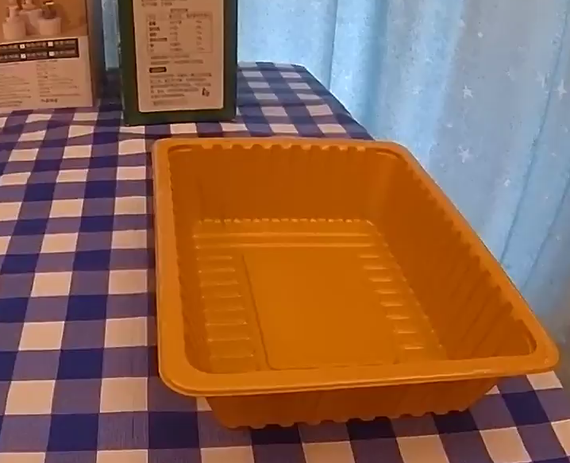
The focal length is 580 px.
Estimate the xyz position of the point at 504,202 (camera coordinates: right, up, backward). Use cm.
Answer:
(39.6, 6.7, -102.7)

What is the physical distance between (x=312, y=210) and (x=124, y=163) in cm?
19.4

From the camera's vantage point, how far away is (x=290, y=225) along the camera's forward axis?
0.503 m

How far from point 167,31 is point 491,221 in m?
0.688

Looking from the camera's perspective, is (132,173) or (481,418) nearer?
(481,418)

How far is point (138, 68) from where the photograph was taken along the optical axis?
24.54 inches

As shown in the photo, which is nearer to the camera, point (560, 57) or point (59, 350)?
point (59, 350)

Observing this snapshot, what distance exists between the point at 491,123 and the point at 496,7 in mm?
201

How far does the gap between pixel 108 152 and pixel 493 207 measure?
28.06 inches

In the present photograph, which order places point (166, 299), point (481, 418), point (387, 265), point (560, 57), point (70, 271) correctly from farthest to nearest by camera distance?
point (560, 57), point (387, 265), point (70, 271), point (481, 418), point (166, 299)

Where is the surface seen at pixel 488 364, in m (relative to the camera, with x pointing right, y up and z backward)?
(0.108, -0.063, -0.293)

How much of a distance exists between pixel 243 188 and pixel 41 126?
0.971 feet

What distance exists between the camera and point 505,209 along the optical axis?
40.63 inches

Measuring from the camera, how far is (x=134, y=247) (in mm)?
455

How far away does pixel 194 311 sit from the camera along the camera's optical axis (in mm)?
357

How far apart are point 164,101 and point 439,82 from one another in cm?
51.8

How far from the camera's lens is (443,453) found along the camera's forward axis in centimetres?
31.9

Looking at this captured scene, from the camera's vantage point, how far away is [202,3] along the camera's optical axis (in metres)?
0.604

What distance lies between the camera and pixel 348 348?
0.386 m

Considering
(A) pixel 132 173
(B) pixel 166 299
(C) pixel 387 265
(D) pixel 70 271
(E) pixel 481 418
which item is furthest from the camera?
(A) pixel 132 173

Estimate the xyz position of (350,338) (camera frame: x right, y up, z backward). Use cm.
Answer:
(4.5, -7.0, -39.4)

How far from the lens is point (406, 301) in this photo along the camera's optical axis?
43.5 centimetres

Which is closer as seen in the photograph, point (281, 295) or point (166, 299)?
point (166, 299)
